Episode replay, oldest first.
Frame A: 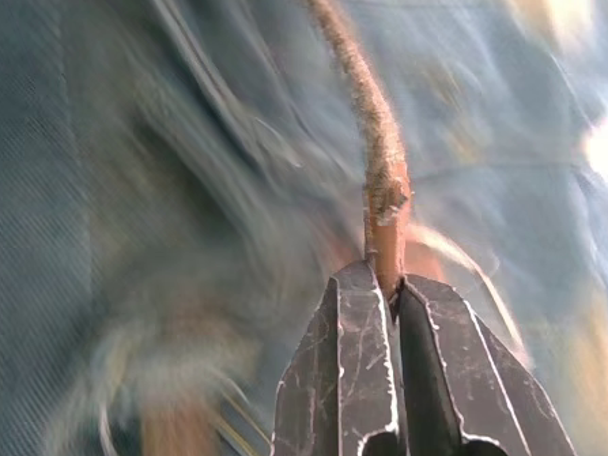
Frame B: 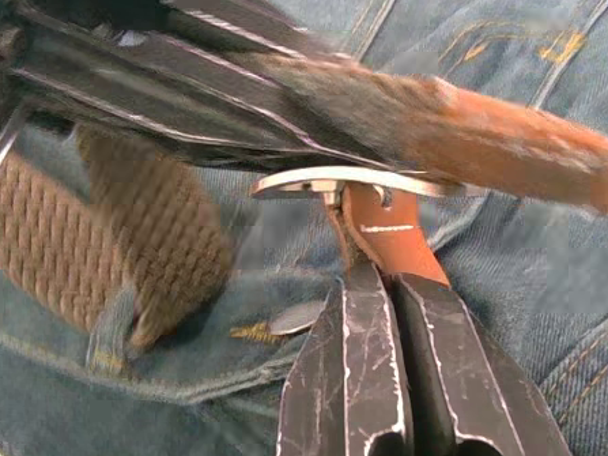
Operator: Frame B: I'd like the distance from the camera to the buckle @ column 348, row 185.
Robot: 101 mm
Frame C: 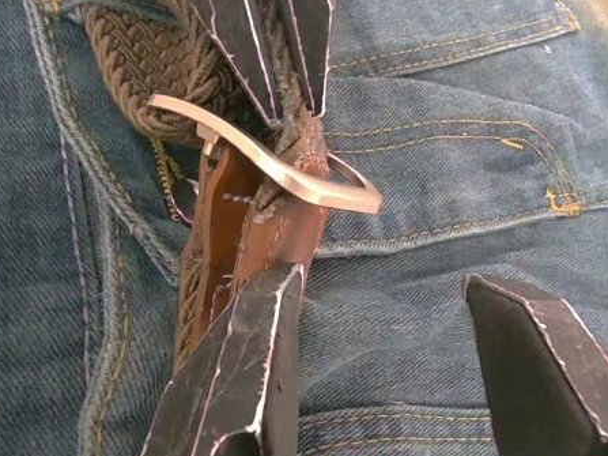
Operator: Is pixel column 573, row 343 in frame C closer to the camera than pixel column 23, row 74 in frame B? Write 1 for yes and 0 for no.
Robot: 1
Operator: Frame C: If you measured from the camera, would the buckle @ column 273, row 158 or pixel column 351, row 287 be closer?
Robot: The buckle @ column 273, row 158
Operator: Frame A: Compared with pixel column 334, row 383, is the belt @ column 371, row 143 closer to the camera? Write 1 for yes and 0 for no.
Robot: 0
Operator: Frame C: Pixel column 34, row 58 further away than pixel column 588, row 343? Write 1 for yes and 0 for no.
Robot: 1
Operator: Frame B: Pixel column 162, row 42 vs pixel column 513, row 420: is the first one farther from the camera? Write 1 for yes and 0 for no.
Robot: 1
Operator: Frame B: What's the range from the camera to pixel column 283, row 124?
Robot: 98 mm
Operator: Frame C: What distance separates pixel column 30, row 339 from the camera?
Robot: 137 mm
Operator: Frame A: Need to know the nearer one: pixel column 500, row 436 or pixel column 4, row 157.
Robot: Pixel column 500, row 436
